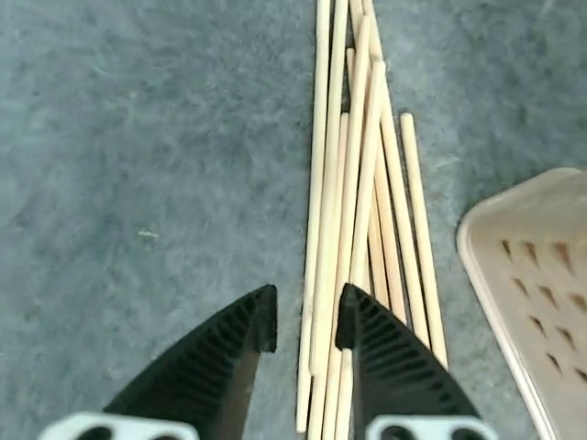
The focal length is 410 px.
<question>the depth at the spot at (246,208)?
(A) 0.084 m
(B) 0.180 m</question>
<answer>(B) 0.180 m</answer>
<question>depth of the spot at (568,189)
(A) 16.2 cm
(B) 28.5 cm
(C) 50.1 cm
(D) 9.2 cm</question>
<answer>(A) 16.2 cm</answer>
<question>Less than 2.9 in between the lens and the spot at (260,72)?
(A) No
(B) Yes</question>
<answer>(A) No</answer>
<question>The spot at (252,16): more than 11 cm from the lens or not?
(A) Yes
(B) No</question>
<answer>(A) Yes</answer>
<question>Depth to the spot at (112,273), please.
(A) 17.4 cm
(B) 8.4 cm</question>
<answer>(A) 17.4 cm</answer>
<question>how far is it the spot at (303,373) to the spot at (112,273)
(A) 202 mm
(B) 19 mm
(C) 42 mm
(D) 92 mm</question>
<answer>(D) 92 mm</answer>
